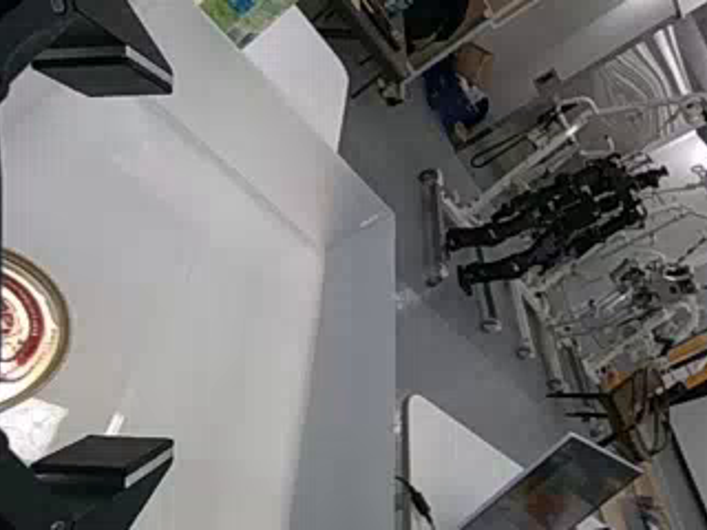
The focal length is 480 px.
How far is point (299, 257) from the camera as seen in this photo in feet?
1.531

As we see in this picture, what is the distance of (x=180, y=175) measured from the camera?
390 mm

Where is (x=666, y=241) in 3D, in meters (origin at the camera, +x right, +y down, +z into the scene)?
(2.874, -0.215, 4.125)

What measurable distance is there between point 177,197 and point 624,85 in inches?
208.42

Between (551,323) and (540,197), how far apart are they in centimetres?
186.9

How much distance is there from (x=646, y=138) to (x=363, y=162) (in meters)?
2.627

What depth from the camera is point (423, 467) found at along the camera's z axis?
0.686 m

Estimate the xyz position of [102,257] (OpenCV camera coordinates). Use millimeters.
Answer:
(-152, -5, 308)

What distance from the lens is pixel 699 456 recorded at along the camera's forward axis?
607.8 centimetres

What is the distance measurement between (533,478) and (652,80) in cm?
518.3

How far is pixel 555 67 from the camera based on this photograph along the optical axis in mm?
4340

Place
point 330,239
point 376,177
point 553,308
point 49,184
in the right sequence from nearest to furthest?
1. point 49,184
2. point 330,239
3. point 376,177
4. point 553,308

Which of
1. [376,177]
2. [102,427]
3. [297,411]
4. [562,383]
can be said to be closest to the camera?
[102,427]

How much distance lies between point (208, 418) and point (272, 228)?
19.2cm

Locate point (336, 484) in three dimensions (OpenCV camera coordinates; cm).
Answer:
(-1.0, 14.5, 31.8)

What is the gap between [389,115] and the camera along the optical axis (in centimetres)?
390.6

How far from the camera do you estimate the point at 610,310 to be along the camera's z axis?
3.894 metres

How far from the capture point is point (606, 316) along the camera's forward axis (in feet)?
12.949

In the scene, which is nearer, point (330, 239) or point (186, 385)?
point (186, 385)

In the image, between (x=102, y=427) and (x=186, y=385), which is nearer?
(x=102, y=427)

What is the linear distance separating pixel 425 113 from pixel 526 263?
2305mm

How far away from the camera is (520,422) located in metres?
3.134

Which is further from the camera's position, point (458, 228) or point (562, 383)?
point (562, 383)
